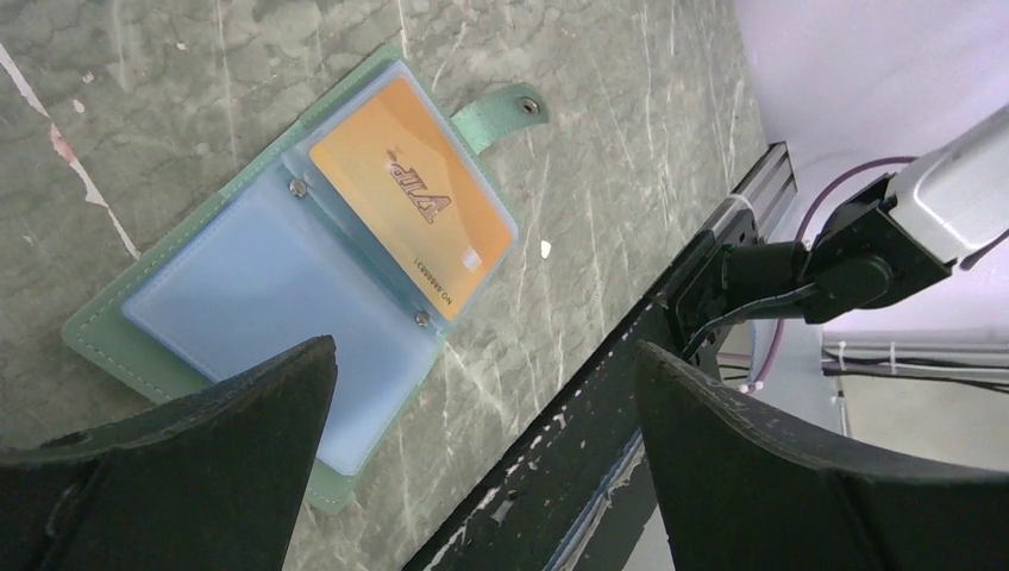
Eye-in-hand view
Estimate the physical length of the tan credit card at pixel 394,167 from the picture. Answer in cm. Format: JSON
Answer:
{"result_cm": 8.5}
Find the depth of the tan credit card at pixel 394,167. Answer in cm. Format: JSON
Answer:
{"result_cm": 19.8}
